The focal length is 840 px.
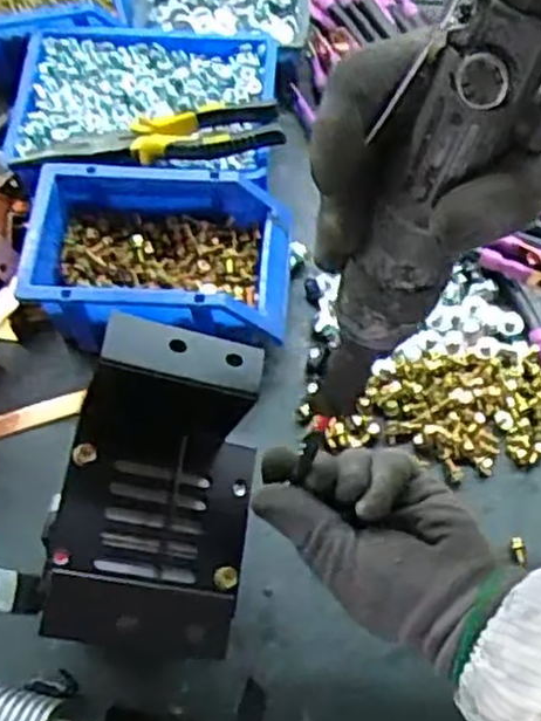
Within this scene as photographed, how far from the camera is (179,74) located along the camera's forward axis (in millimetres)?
685

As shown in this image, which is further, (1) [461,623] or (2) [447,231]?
(1) [461,623]

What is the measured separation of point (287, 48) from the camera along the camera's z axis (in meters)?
0.704

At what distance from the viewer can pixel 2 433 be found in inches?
24.26

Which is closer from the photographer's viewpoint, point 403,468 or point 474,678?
point 474,678

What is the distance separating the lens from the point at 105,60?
2.245 feet

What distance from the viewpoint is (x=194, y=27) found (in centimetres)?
73.1

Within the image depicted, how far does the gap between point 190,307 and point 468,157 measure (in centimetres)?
30.9

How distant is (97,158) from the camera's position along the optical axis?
0.619 metres

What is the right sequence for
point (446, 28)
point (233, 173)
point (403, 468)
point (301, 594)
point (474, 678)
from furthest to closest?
point (233, 173) → point (301, 594) → point (403, 468) → point (474, 678) → point (446, 28)

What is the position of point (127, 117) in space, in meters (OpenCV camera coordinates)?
(-0.109, -0.188, 0.669)

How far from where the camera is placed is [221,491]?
0.482m

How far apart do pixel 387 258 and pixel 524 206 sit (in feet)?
0.182

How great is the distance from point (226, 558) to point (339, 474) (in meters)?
0.087

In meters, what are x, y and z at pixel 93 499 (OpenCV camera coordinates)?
(-0.093, 0.074, 0.459)

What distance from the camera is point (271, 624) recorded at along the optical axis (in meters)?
0.541

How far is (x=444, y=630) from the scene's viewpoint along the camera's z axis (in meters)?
0.394

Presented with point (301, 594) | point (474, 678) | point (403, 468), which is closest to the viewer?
point (474, 678)

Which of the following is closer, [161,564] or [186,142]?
[161,564]

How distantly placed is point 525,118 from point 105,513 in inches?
11.66

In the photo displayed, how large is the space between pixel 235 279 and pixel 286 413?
106 mm

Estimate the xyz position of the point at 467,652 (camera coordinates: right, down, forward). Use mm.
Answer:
(93, 138, 388)

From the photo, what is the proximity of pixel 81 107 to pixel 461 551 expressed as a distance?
0.457 meters
